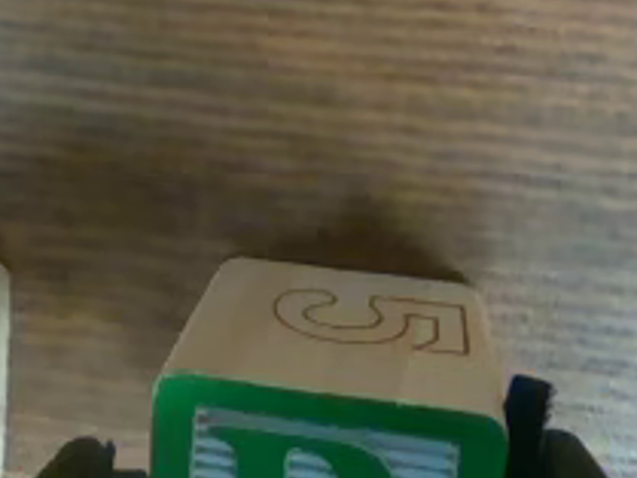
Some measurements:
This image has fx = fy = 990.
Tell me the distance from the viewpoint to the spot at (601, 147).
About 4.2 inches.
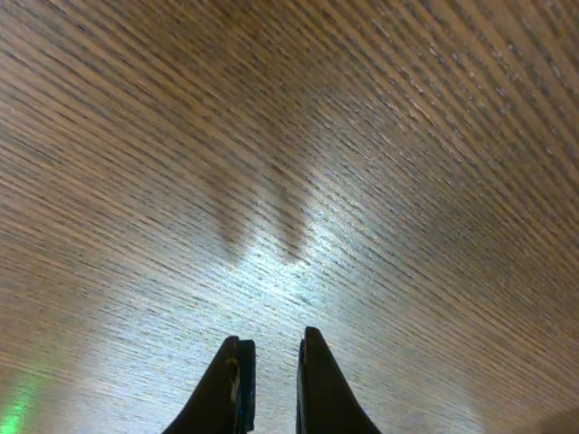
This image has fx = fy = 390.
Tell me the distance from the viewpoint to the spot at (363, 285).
About 4.3 inches.
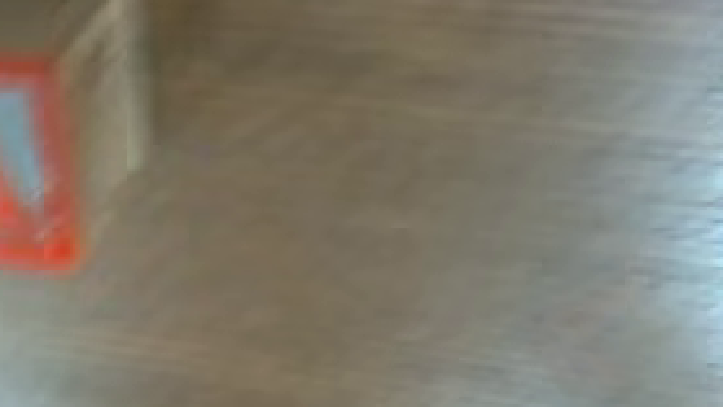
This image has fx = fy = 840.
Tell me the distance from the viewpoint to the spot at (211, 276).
About 5.7 inches.
